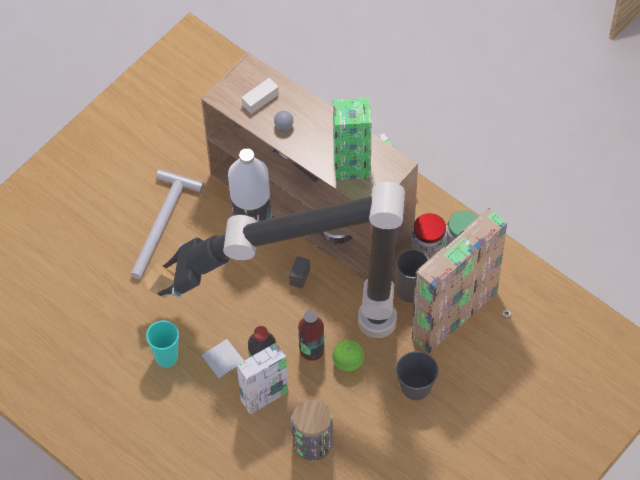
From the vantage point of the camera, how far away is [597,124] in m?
5.33

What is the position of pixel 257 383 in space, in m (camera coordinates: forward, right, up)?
(3.992, -0.132, -0.302)

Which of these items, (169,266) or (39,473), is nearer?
(169,266)

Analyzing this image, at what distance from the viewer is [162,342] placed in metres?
4.15

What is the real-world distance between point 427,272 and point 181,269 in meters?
0.53

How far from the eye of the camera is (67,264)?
4.29m

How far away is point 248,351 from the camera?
4.07 m

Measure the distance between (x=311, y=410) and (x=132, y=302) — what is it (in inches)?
21.16

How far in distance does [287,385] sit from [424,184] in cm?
61.6

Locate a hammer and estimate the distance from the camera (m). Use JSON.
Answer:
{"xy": [164, 214], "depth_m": 4.322}

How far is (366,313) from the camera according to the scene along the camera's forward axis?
409.9 centimetres

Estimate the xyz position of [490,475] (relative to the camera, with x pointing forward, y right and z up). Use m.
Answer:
(4.016, 0.361, -0.499)

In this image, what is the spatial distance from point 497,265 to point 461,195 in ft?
3.68

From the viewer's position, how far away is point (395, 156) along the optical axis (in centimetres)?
405.4

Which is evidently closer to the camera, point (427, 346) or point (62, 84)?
point (427, 346)

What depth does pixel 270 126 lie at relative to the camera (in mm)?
4097

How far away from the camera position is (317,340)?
4.08 metres

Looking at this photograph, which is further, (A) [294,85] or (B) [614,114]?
(B) [614,114]
